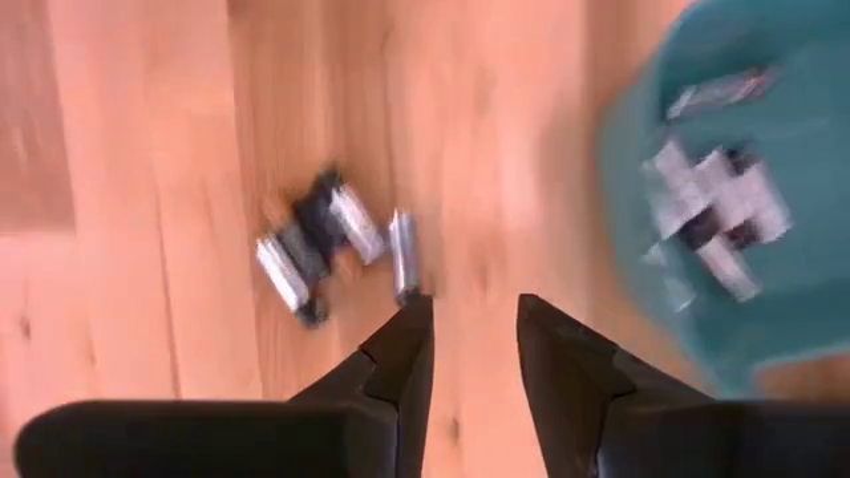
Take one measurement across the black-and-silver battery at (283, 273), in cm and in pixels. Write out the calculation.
Real size ~ 5.1 cm
Endpoints: (258, 239), (320, 323)
Apparent size = sqrt((320 - 258)**2 + (323 - 239)**2) = 104 px
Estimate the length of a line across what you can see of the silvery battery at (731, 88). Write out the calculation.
Real size ~ 5.1 cm
Endpoints: (671, 106), (772, 77)
Apparent size = sqrt((772 - 671)**2 + (106 - 77)**2) = 105 px
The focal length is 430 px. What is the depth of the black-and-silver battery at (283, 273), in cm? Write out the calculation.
Distance = focal length * real size / apparent size = 430 * 5.1 / 104 = 21.1 cm
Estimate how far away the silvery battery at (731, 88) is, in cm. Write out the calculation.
Distance = focal length * real size / apparent size = 430 * 5.1 / 105 = 20.9 cm
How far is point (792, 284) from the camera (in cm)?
21.9
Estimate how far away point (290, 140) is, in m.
0.21
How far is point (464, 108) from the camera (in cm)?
21.5
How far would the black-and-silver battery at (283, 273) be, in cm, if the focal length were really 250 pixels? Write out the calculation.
Distance = focal length * real size / apparent size = 250 * 5.1 / 104 = 12.3 cm
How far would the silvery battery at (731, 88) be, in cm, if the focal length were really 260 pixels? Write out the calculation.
Distance = focal length * real size / apparent size = 260 * 5.1 / 105 = 12.6 cm
